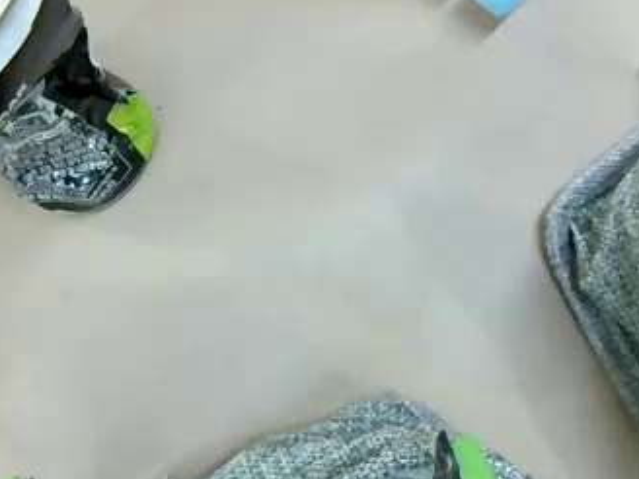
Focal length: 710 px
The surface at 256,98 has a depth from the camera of 25.4 cm.
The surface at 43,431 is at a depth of 23.3 cm.
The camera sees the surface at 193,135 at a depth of 25.2 cm.
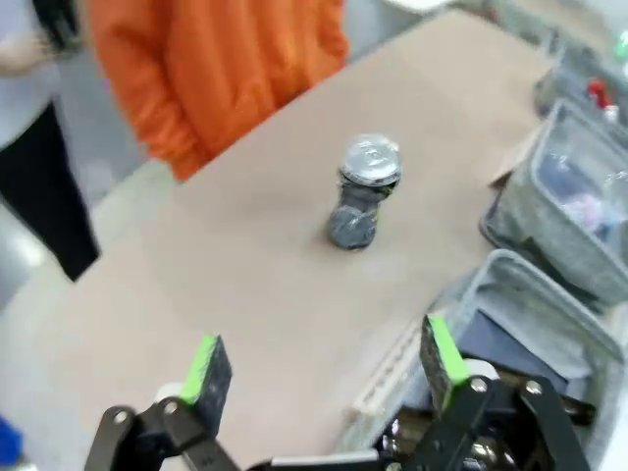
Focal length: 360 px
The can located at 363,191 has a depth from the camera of 32.6 cm.
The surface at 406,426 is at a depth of 27.6 cm.
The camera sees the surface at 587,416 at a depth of 26.0 cm.
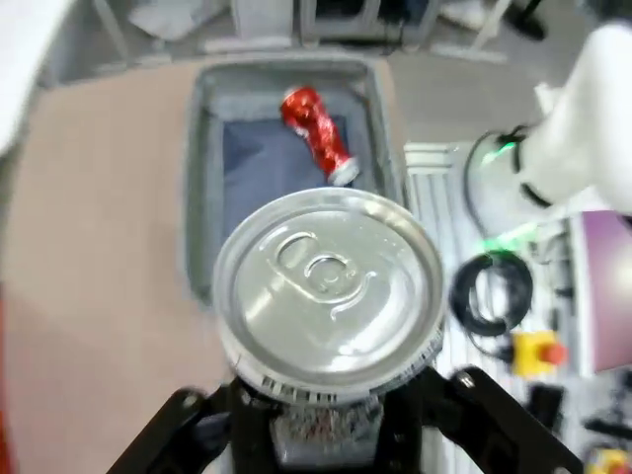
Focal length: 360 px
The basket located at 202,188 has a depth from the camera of 41.1 cm.
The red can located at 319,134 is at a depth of 41.2 cm.
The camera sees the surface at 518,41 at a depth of 164.6 cm.
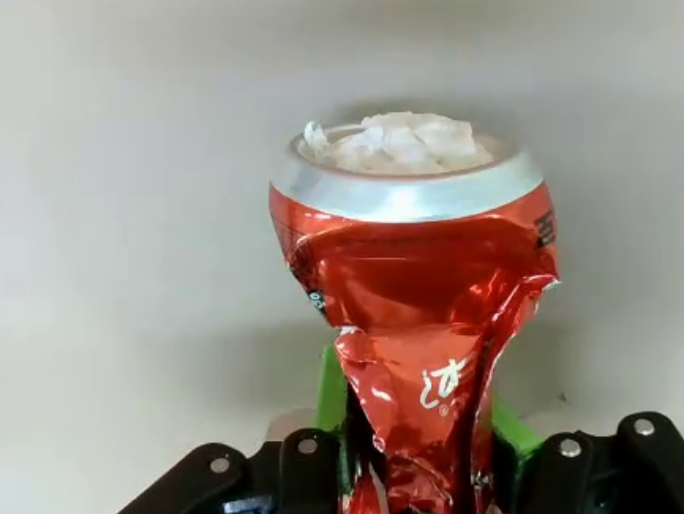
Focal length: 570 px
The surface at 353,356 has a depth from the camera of 10.9 cm.
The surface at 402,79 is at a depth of 14.9 cm.
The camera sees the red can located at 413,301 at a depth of 10.7 cm.
